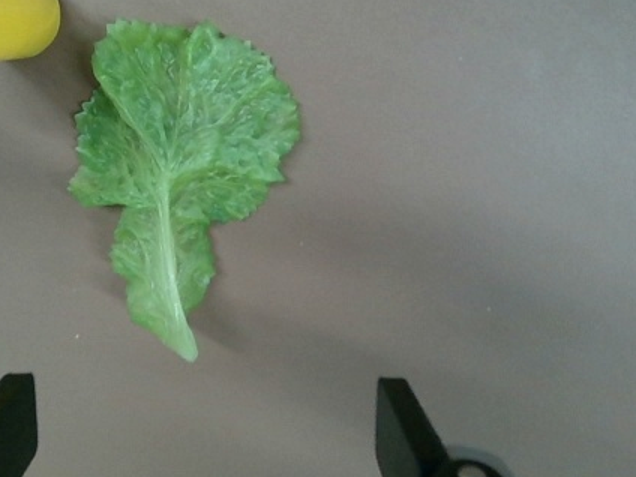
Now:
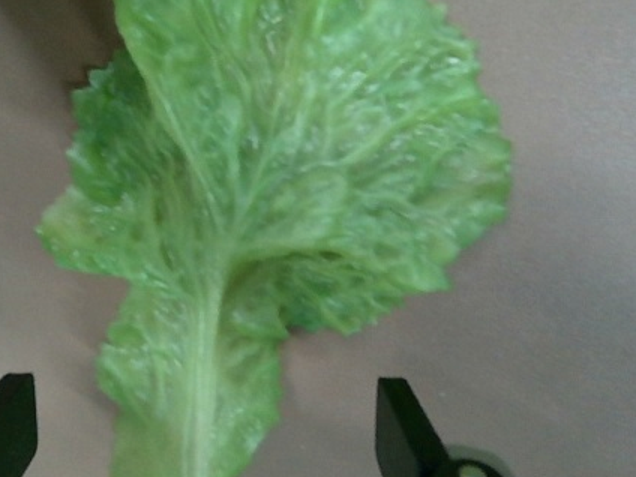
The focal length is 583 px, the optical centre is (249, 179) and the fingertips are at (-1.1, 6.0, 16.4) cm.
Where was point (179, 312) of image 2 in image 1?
[149, 217]
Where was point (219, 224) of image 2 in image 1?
[161, 165]
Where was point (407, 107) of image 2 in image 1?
[242, 92]
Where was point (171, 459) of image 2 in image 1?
[158, 291]
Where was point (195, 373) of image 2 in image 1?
[162, 242]
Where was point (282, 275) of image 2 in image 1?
[201, 192]
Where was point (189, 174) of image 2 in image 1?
[142, 144]
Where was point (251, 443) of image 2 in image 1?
[201, 286]
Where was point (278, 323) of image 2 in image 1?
[202, 215]
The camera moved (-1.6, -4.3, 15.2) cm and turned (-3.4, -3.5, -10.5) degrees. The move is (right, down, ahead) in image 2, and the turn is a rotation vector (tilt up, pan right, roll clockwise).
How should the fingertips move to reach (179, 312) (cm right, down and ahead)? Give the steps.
Match in image 1: (149, 217)
Lens distortion: small
With the camera's turn undone = (149, 217) rotated by (3.4, 3.5, 10.5) degrees = (183, 167)
Disparity in y = 167 - 312 = -145 px
Pixels from centre = 167 - 179 = -12 px
Depth = (focal length * move down - pixels from centre * move ahead) / disparity = (583 * (-4.3) - (-12) * 15.2) / (-145) = (-2506.9 - (-182.4)) / (-145) = -2324.5 / (-145) = 16.0 cm
Right of the camera = (x - centre x) * depth / focal length = (179 - 249) * 16.0 / 583 = -1.9 cm
Down from the camera = (y - centre y) * depth / focal length = (312 - 179) * 16.0 / 583 = 3.7 cm
Offset = (right, down, depth) - fingertips = (-1.9, 3.7, 16.0) - (-1.1, 6.0, 16.4) = (-0.8, -2.3, -0.4) cm
If I closed now, would that point be between the fingertips? no
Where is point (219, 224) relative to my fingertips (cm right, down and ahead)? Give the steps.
Match in image 1: (161, 165)
Lens distortion: small
With the camera's turn undone = (161, 165) rotated by (3.4, 3.5, 10.5) degrees = (204, 118)
Disparity in y = 118 - 224 = -106 px
Pixels from centre = 118 - 179 = -61 px
Depth = (focal length * move down - pixels from centre * move ahead) / disparity = (583 * (-4.3) - (-61) * 15.2) / (-106) = (-2506.9 - (-927.2)) / (-106) = -1579.7 / (-106) = 14.9 cm
Right of the camera = (x - centre x) * depth / focal length = (219 - 249) * 14.9 / 583 = -0.8 cm
Down from the camera = (y - centre y) * depth / focal length = (224 - 179) * 14.9 / 583 = 1.2 cm
Offset = (right, down, depth) - fingertips = (-0.8, 1.2, 14.9) - (-1.1, 6.0, 16.4) = (0.3, -4.8, -1.5) cm
If I closed now, would that point be between the fingertips? no
